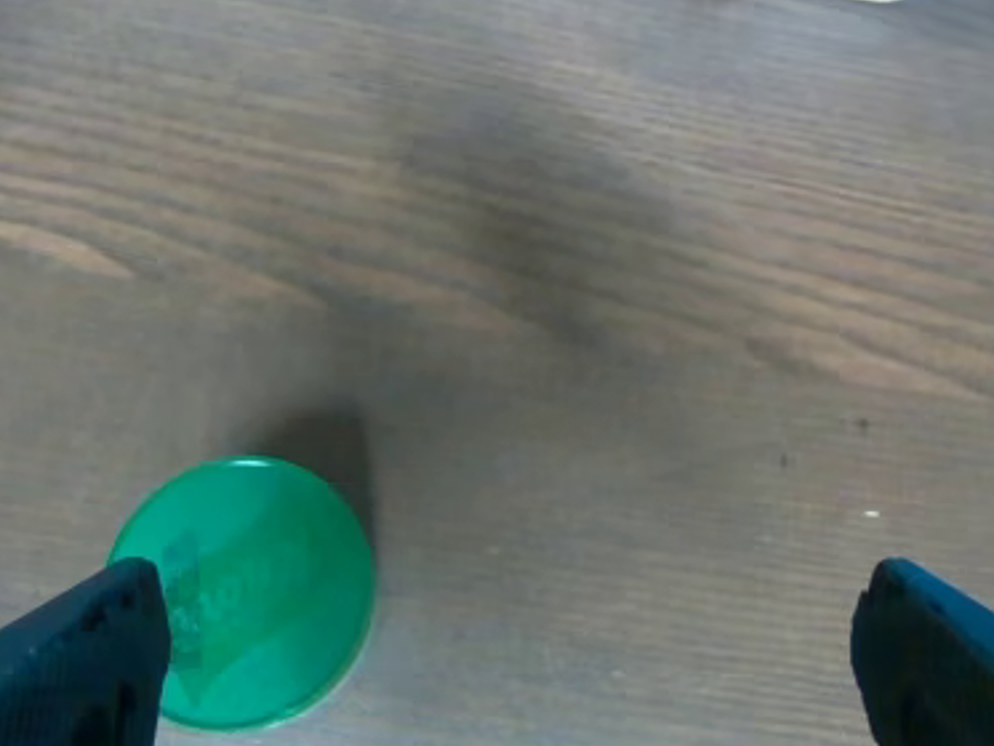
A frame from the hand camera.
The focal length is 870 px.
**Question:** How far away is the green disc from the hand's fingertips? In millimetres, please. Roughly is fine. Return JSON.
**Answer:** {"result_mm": 135}

